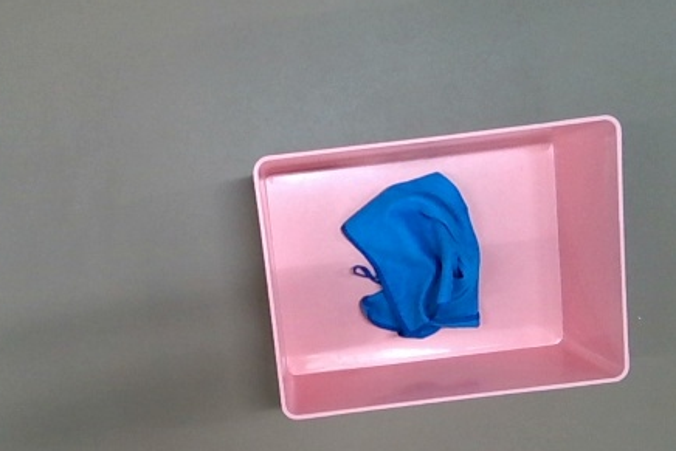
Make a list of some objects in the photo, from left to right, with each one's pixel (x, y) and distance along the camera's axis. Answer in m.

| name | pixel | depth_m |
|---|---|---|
| blue drawstring pouch | [417, 237] | 0.604 |
| pink plastic bin | [544, 200] | 0.616 |

